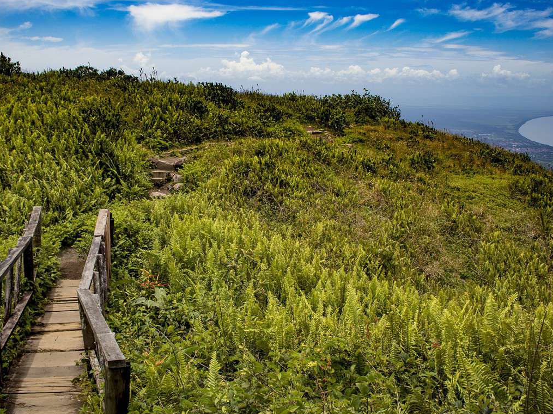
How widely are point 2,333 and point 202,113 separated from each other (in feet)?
47.5

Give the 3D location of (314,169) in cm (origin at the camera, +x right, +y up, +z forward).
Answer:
(151, 155, 1554)

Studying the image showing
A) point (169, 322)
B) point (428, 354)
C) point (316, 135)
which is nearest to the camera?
point (428, 354)

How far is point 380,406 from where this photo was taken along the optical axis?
11.9 ft

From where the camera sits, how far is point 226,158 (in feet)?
49.4

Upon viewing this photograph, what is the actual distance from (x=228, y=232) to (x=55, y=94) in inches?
498

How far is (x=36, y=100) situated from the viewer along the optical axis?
15752 mm

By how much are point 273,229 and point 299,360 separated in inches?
280

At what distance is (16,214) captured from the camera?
382 inches

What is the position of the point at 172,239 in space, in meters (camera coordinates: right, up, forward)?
(-2.35, -0.73, 8.56)

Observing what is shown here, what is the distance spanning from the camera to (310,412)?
3737 mm

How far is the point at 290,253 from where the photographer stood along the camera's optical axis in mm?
9483

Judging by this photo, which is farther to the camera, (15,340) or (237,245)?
(237,245)

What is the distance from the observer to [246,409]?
12.2 ft

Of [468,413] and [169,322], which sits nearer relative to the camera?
[468,413]

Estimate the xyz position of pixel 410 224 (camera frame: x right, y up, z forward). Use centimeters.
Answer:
(441, -58, 1281)

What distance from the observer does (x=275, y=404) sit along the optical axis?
3.61 meters

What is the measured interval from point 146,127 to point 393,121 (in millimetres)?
14685

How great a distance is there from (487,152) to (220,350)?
19678mm

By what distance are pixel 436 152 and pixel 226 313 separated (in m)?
17.2

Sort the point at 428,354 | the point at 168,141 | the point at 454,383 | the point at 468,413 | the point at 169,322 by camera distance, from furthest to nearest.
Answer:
1. the point at 168,141
2. the point at 169,322
3. the point at 428,354
4. the point at 454,383
5. the point at 468,413

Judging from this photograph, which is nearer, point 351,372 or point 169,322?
point 351,372

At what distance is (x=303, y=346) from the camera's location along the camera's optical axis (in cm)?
499
